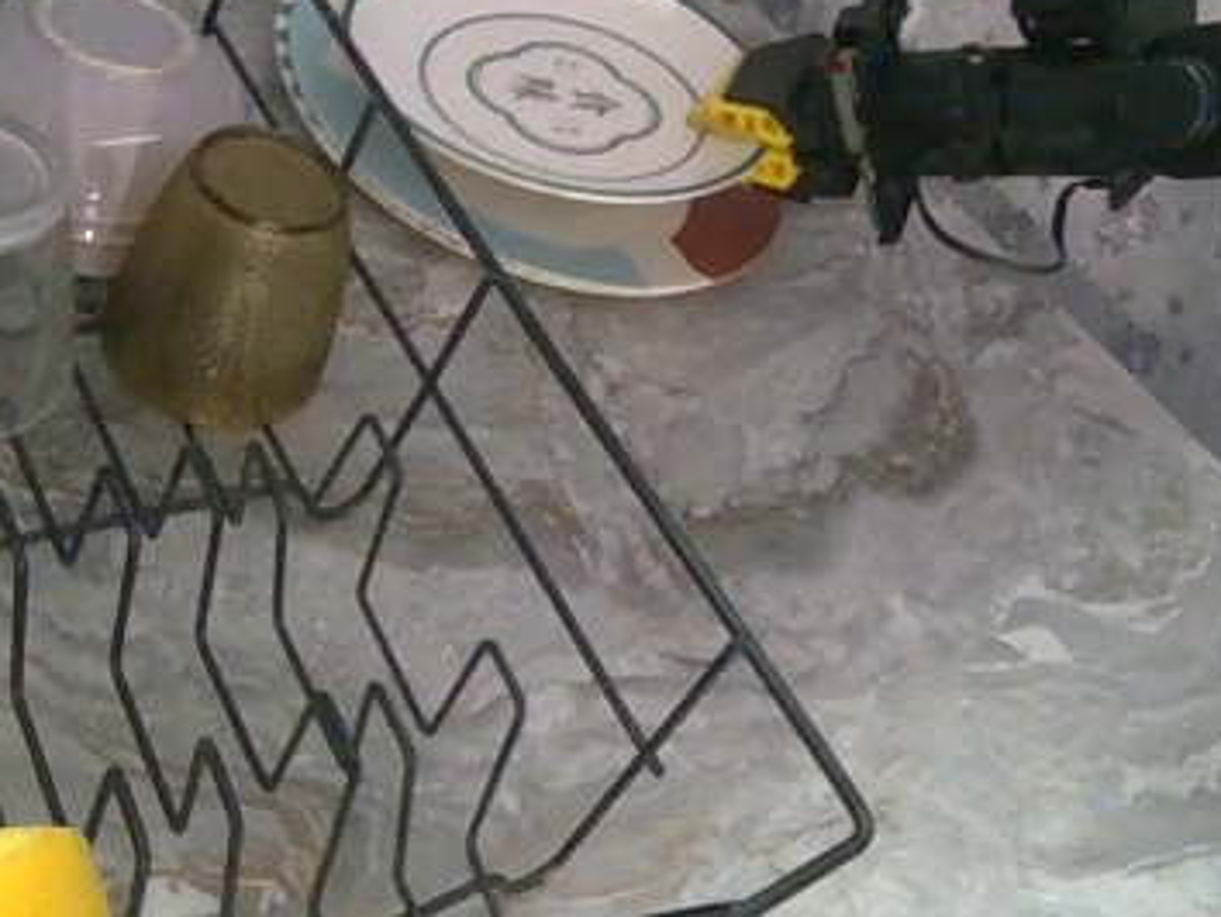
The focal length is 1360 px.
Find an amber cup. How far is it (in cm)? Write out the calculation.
Location: (225, 308)
Endpoints: (187, 423), (283, 135)
Apparent size = √((283 − 187)² + (423 − 135)²) = 304 px
Physical size ≈ 9.7 cm
Depth = focal length × physical size ÷ apparent size = 1360 × 9.7 ÷ 304 = 43.4 cm
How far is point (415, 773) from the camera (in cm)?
42.3
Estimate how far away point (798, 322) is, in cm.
67.1
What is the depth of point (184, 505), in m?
0.423
